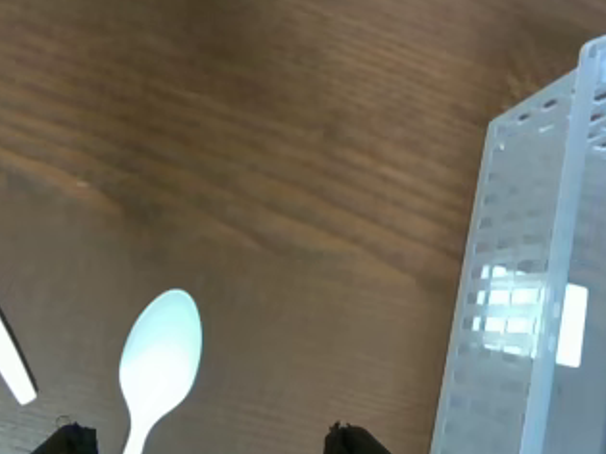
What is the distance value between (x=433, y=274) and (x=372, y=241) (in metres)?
0.04

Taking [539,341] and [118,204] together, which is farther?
[118,204]

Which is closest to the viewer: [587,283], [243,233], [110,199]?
[110,199]

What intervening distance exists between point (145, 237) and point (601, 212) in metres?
0.27

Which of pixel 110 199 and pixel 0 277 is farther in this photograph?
pixel 110 199

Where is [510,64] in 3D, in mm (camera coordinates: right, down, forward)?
(119, -95, 389)

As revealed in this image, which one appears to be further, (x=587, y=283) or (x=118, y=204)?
(x=587, y=283)

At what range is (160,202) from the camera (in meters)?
0.31

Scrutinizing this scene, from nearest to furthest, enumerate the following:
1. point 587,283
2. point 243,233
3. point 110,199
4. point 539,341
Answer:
1. point 539,341
2. point 110,199
3. point 243,233
4. point 587,283

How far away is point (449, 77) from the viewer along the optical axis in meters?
0.37

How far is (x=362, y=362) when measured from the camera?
0.34 meters

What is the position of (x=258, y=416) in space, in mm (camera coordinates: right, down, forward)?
(-23, 95, 314)

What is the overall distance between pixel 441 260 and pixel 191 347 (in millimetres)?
146

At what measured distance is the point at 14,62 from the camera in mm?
294

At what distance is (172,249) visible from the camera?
30.9 cm

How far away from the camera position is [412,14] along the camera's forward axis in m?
0.37

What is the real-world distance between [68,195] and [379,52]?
18.9 cm

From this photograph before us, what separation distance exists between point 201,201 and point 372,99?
113 mm

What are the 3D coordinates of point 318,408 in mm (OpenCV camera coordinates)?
(7, 93, 324)

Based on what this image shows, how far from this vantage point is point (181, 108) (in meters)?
0.32

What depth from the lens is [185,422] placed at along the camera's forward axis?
0.30 metres

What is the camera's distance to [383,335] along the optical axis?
34.1cm

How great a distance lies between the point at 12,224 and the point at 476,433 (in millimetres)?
242
